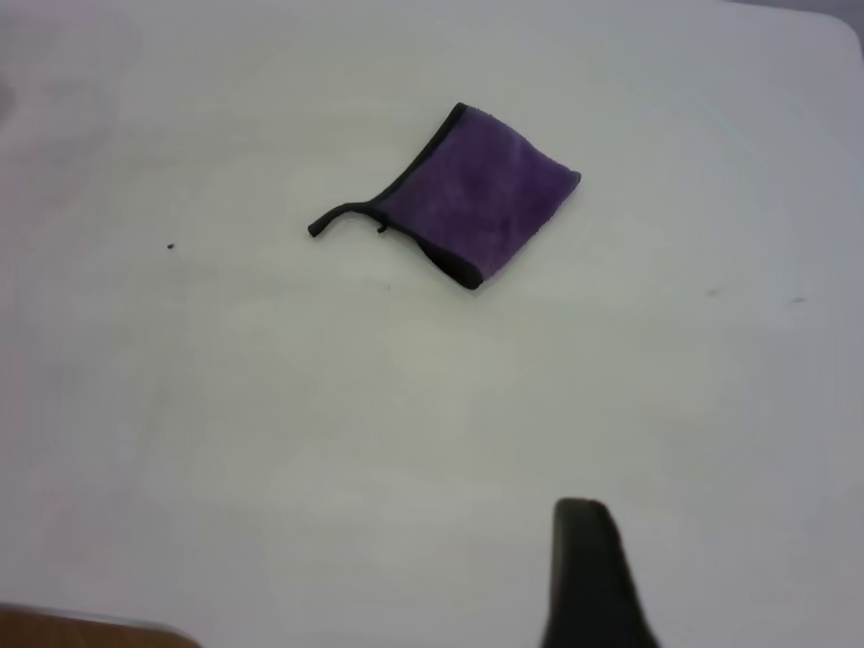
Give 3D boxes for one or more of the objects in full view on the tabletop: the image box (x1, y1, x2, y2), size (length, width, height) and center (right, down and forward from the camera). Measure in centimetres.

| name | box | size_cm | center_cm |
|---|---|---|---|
| purple cloth | [309, 104, 580, 289] | [15.2, 12.1, 1.7] | [1.4, -8.8, 58.6] |

